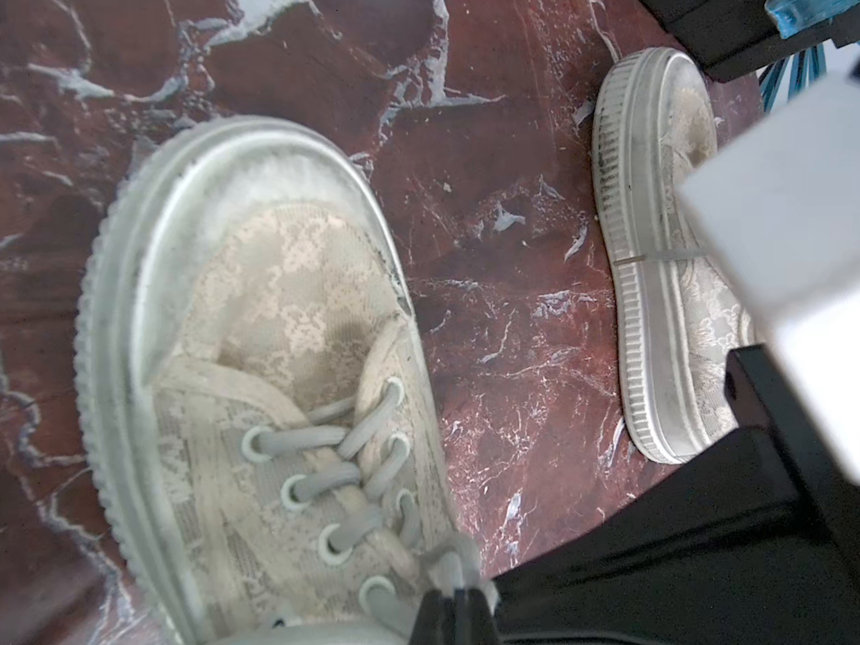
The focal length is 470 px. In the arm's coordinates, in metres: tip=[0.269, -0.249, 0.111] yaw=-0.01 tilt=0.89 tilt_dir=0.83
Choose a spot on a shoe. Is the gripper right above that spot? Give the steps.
Shoe: at (654, 138)
Spot straight below the gripper: (388, 577)
Gap right in the image ≈ 0.193 m
Gap up in the image ≈ 0.189 m
Image right, in the arm's axes = (cos(yaw), sin(yaw)) = (cos(-0.01), sin(-0.01)) = (1.000, -0.010)
Image up, in the arm's axes = (-sin(yaw), cos(yaw)) = (0.010, 1.000)
Move = gap right * image right + gap up * image up = 0.193 * (1.000, -0.010) + 0.189 * (0.010, 1.000) = (0.195, 0.187) m
Target = tip + move = (0.269, -0.249) + (0.195, 0.187) = (0.464, -0.062) m
Distance to move = sqrt(0.195^2 + 0.187^2) = 0.270 m
Lined up (within 0.02 m)? 0.270 >= 0.02, so no
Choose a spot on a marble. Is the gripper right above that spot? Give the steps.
Marble: at (1, 60)
Spot straight below the gripper: (388, 577)
Gap right in the image ≈ -0.087 m
Gap up in the image ≈ 0.131 m
Image right, in the arm's axes = (cos(yaw), sin(yaw)) = (cos(-0.01), sin(-0.01)) = (1.000, -0.010)
Image up, in the arm's axes = (-sin(yaw), cos(yaw)) = (0.010, 1.000)
Move = gap right * image right + gap up * image up = -0.087 * (1.000, -0.010) + 0.131 * (0.010, 1.000) = (-0.086, 0.132) m
Target = tip + move = (0.269, -0.249) + (-0.086, 0.132) = (0.183, -0.117) m
Distance to move = sqrt((-0.086)^2 + 0.132^2) = 0.158 m
Lined up (within 0.02 m)? 0.158 >= 0.02, so no
